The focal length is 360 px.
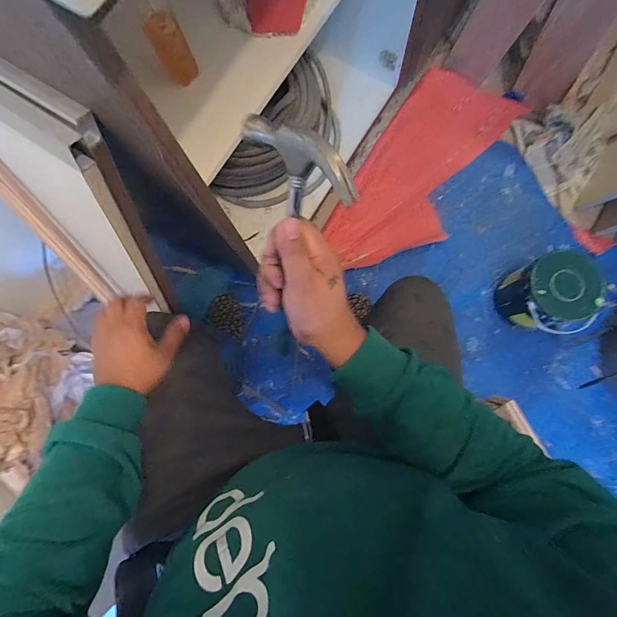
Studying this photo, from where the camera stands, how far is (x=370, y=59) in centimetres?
98.2

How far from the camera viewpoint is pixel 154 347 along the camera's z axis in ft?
1.468

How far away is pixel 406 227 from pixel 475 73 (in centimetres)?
58.4

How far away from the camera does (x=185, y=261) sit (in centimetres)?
112.8

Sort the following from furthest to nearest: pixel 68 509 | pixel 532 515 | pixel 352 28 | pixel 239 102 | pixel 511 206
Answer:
1. pixel 511 206
2. pixel 352 28
3. pixel 239 102
4. pixel 68 509
5. pixel 532 515

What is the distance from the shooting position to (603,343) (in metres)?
0.895

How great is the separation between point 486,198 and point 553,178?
222 millimetres

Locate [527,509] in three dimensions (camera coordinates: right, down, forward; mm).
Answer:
(171, 157, 279)

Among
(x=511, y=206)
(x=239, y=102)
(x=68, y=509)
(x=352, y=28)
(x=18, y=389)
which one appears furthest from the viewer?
(x=511, y=206)

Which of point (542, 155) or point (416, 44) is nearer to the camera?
point (416, 44)

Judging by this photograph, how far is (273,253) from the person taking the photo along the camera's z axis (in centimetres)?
33.6

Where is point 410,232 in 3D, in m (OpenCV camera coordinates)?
(0.303, -0.225, 1.066)

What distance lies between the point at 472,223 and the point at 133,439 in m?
1.034

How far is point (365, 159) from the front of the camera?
1.151 meters

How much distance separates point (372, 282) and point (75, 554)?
0.890m

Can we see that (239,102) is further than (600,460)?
No

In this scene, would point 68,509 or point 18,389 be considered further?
point 18,389

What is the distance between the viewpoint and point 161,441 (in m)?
0.458

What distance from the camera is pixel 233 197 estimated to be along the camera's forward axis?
0.982 meters

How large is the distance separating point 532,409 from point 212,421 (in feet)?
3.097

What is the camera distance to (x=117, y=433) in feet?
1.255

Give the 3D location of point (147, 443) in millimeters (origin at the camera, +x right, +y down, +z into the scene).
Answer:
(-196, 165, 451)

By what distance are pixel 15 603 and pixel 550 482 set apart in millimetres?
427
